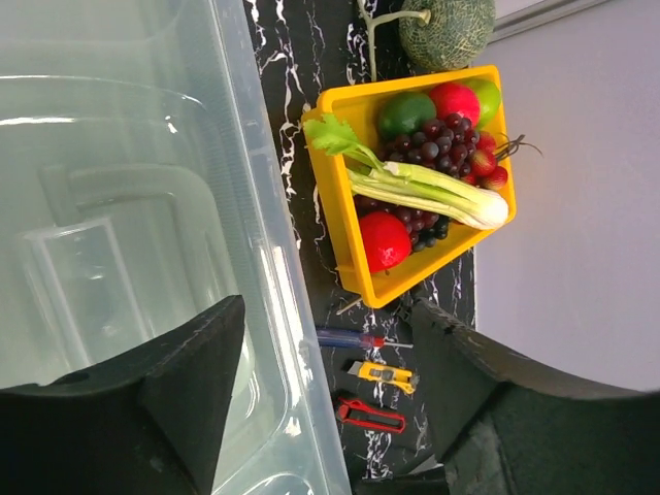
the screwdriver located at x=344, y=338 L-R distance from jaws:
Right: 0.7 in
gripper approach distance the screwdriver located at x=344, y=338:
6.3 in
